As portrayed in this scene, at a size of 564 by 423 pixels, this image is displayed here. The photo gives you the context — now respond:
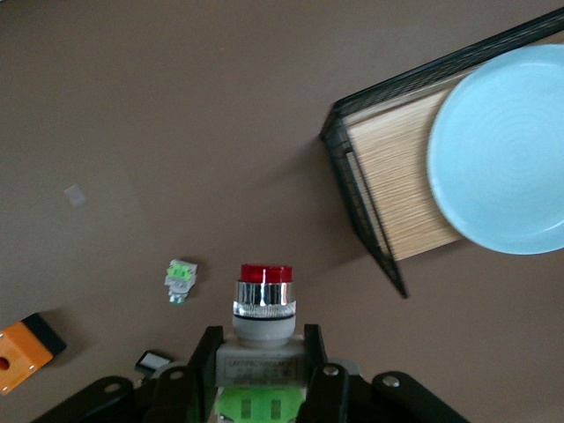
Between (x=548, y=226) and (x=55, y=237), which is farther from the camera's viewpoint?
(x=55, y=237)

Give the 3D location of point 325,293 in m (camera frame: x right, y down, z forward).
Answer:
(0.062, 0.119, 0.522)

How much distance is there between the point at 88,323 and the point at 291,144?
435 mm

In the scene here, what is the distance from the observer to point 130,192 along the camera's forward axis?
514 millimetres

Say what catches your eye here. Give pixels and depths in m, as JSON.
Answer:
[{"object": "button", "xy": [263, 304], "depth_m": 0.146}]

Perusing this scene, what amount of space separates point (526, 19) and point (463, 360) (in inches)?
19.39

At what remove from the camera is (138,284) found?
53.6 centimetres

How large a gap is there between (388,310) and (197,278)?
0.297 m

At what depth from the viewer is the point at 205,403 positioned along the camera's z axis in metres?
0.128

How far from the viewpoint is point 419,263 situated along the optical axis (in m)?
0.507

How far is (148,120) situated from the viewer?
49.6 centimetres

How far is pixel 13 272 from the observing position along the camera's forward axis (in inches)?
21.47

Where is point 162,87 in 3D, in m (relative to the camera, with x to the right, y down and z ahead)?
(-0.175, -0.183, 0.487)

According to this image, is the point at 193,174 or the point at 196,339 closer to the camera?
the point at 193,174

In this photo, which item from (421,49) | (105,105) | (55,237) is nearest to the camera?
(421,49)

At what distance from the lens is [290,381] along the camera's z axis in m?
0.138

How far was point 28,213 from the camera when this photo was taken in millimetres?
528

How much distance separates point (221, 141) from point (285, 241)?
0.174 meters
